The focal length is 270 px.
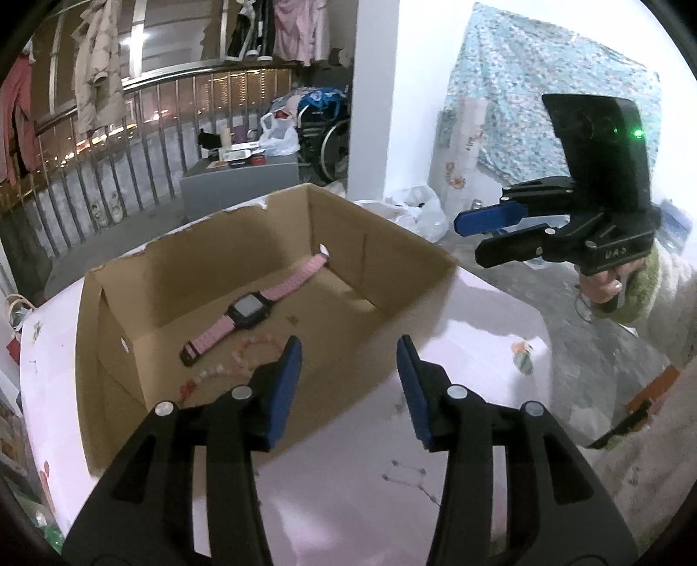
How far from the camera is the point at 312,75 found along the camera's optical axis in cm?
174.5

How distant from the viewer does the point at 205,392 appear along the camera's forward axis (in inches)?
8.13

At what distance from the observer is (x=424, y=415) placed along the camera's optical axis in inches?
2.63

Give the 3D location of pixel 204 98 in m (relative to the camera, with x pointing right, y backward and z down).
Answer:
(-1.098, -1.465, -1.364)

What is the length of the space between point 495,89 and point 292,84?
1.682 m

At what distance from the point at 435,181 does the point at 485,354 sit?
145.6 cm

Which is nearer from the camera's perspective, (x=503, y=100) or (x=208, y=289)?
(x=208, y=289)

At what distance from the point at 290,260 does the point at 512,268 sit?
1.215 m

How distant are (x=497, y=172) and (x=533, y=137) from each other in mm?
321

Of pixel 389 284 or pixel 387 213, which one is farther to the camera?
pixel 387 213

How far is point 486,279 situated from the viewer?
1104 millimetres

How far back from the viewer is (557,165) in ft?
3.315

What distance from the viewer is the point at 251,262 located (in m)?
0.318

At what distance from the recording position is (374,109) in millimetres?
1121

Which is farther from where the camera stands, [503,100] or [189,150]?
[189,150]

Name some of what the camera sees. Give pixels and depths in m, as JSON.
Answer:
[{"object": "watch", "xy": [250, 307], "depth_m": 0.276}, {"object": "pink desk", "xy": [340, 483], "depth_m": 0.161}]

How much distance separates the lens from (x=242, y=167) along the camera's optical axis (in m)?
0.987

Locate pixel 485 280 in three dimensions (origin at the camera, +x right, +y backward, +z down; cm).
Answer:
(60.7, -109.7, 0.8)
